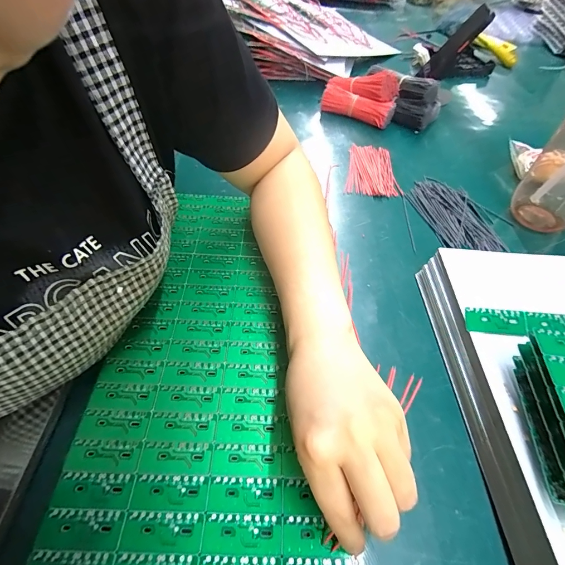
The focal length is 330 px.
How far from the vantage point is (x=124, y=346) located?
0.274 meters

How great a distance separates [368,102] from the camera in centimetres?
53.6

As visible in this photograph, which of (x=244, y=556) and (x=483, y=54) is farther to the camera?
(x=483, y=54)

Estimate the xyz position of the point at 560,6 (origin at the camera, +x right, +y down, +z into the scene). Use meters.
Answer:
(0.660, -0.656, 0.784)

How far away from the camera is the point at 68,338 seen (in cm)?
21.3

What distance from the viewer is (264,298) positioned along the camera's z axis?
31.4cm

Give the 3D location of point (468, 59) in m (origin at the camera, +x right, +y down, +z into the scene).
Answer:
(0.415, -0.497, 0.738)

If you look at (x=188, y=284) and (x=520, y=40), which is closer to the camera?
(x=188, y=284)

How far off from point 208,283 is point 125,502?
18.2cm

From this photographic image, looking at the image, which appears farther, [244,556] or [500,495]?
[500,495]

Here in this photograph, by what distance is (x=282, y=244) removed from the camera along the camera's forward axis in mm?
284

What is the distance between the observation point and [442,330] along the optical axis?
0.964ft

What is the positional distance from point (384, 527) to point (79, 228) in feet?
0.795

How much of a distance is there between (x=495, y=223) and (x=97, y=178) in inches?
16.80

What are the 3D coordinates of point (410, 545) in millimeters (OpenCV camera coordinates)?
(79, 163, 204)

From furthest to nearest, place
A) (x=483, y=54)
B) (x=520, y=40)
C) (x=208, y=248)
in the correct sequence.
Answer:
1. (x=520, y=40)
2. (x=483, y=54)
3. (x=208, y=248)

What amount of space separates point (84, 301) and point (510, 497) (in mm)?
297

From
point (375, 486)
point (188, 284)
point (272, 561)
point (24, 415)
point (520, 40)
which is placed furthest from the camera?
point (520, 40)

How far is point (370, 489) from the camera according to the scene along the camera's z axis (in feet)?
0.537

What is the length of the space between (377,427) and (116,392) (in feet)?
0.627

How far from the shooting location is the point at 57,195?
0.198 metres

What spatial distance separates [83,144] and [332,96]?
1.567ft

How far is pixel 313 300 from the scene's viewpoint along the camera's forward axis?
25.0 centimetres
